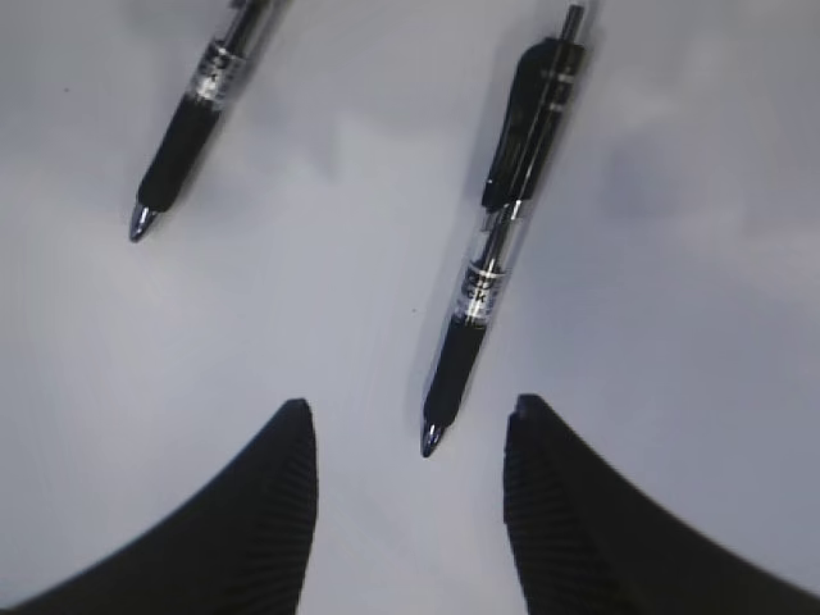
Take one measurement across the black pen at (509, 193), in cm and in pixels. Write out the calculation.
Real span ≈ 13.8 cm
Edges: (431, 454), (557, 37)
Apparent span = √((557 - 431)² + (454 - 37)²) = 436 px
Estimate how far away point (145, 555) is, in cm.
7.1
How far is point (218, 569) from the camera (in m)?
0.067
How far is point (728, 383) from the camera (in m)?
0.194
